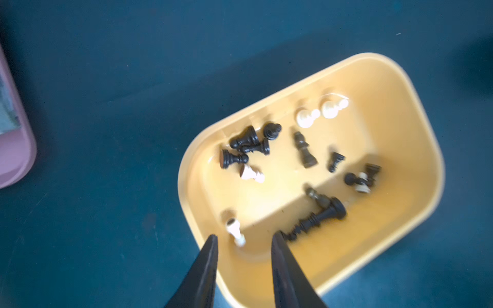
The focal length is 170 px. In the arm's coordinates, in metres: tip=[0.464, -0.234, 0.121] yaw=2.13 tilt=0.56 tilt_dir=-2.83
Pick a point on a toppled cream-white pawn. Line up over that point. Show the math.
Toppled cream-white pawn: at (247, 173)
Going straight down, the gripper lands at: (230, 203)
Error right in the picture ≈ 0.018 m
Error up in the picture ≈ 0.032 m
Picture right, in the arm's axes = (cos(yaw), sin(yaw)) = (cos(2.13), sin(2.13)) = (-0.531, 0.848)
Picture up, in the arm's axes = (-sin(yaw), cos(yaw)) = (-0.848, -0.531)
Move = error right × picture right + error up × picture up = 0.018 × (-0.531, 0.848) + 0.032 × (-0.848, -0.531) = (-0.037, -0.002) m
New position = tip + move = (0.464, -0.234) + (-0.037, -0.002) = (0.427, -0.236) m
Distance to move = √((-0.037)² + (-0.002)²) = 0.037 m
Lined up already (within 0.02 m)? 0.037 ≥ 0.02, so no
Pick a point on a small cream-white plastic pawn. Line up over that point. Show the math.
Small cream-white plastic pawn: at (305, 116)
Going straight down, the gripper lands at: (230, 203)
Error right in the picture ≈ 0.089 m
Error up in the picture ≈ 0.097 m
Picture right, in the arm's axes = (cos(yaw), sin(yaw)) = (cos(2.13), sin(2.13)) = (-0.531, 0.848)
Picture up, in the arm's axes = (-sin(yaw), cos(yaw)) = (-0.848, -0.531)
Move = error right × picture right + error up × picture up = 0.089 × (-0.531, 0.848) + 0.097 × (-0.848, -0.531) = (-0.130, 0.024) m
New position = tip + move = (0.464, -0.234) + (-0.130, 0.024) = (0.334, -0.210) m
Distance to move = √((-0.130)² + 0.024²) = 0.132 m
Lined up already (within 0.02 m)? 0.132 ≥ 0.02, so no
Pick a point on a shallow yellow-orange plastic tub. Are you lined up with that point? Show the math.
Shallow yellow-orange plastic tub: at (380, 132)
Going straight down, the gripper lands at: (230, 203)
Error right in the picture ≈ 0.179 m
Error up in the picture ≈ 0.078 m
Picture right, in the arm's axes = (cos(yaw), sin(yaw)) = (cos(2.13), sin(2.13)) = (-0.531, 0.848)
Picture up, in the arm's axes = (-sin(yaw), cos(yaw)) = (-0.848, -0.531)
Move = error right × picture right + error up × picture up = 0.179 × (-0.531, 0.848) + 0.078 × (-0.848, -0.531) = (-0.161, 0.110) m
New position = tip + move = (0.464, -0.234) + (-0.161, 0.110) = (0.303, -0.124) m
Distance to move = √((-0.161)² + 0.110²) = 0.195 m
Lined up (within 0.02 m)? 0.195 ≥ 0.02, so no
